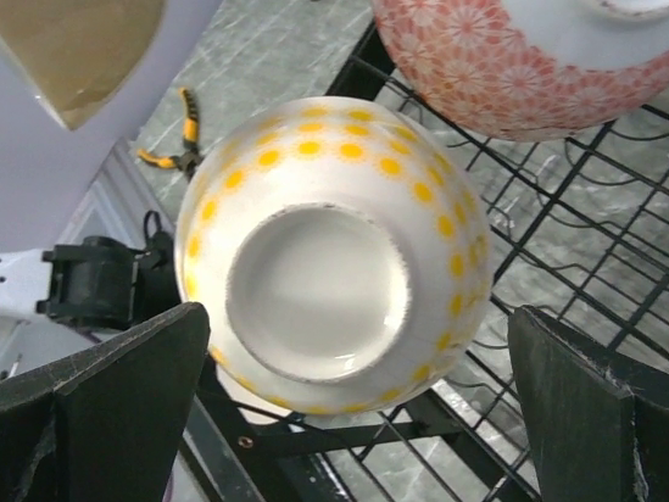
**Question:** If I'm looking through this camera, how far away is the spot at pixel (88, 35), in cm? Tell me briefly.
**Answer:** Relative to the camera, the spot at pixel (88, 35) sits at a depth of 14.4 centimetres.

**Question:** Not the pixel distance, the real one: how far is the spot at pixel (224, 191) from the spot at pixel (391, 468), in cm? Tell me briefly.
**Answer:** The spot at pixel (224, 191) and the spot at pixel (391, 468) are 33.8 centimetres apart.

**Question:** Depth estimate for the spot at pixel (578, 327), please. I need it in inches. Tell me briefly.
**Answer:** In camera coordinates, the spot at pixel (578, 327) has a depth of 14.2 inches.

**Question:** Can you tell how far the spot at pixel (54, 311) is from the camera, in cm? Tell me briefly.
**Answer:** Looking through the camera, the spot at pixel (54, 311) is about 48.7 centimetres away.

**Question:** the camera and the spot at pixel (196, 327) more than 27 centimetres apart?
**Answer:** no

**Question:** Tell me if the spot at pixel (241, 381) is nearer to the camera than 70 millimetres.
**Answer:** no

